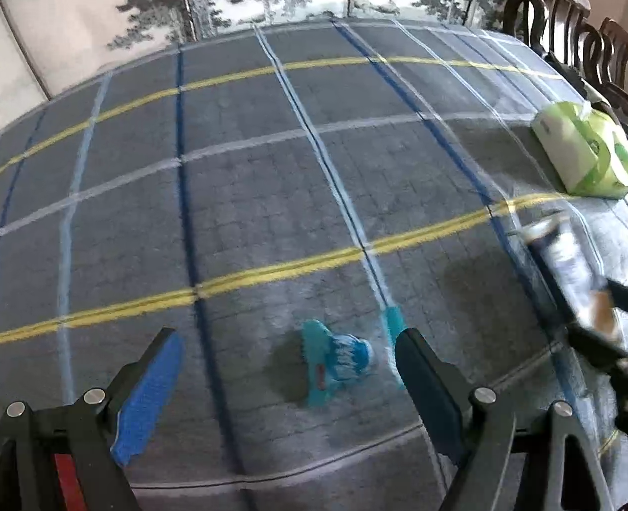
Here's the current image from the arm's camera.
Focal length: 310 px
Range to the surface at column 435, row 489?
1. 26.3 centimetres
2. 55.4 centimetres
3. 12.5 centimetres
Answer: 3.
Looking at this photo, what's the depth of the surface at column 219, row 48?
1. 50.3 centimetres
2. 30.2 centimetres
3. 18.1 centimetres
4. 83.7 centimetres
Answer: 2.
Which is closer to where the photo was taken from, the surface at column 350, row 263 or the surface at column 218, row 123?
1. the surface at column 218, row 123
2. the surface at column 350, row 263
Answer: 2.
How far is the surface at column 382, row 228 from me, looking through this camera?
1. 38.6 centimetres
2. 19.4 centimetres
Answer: 2.
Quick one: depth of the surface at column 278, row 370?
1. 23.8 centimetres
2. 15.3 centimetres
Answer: 2.
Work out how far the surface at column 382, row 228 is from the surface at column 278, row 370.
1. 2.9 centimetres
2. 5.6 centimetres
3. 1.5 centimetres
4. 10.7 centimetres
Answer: 4.
